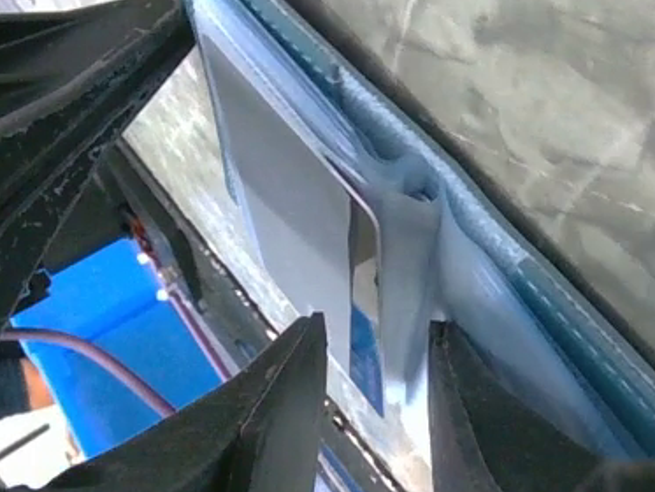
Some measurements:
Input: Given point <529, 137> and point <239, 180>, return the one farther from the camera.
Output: Point <239, 180>
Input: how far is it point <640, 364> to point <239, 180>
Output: Roughly 0.112m
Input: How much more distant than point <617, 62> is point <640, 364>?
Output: Roughly 0.020m
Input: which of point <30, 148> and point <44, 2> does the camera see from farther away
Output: Point <44, 2>
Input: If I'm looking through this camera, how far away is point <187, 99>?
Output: Roughly 0.251m
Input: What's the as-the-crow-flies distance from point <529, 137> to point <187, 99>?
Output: Roughly 0.173m
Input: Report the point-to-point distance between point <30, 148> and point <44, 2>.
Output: Roughly 0.287m
